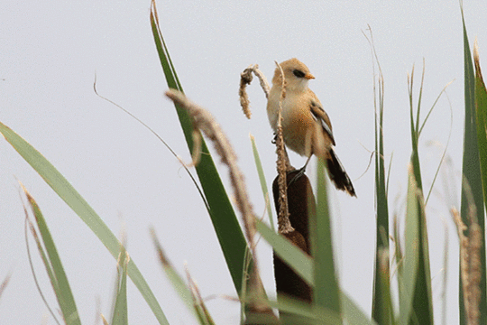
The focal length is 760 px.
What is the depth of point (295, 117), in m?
0.61
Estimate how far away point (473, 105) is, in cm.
43.6
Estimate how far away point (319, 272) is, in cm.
32.5
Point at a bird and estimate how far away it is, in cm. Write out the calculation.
Pixel: (305, 121)
Edge pixels: (278, 67), (350, 195)
Size in the image = sqrt((350 - 278)^2 + (195 - 67)^2) = 147 px
True size: about 12.0 cm
Depth = focal length * true size / size in the image = 760 * 12.0 / 147 = 62.0 cm
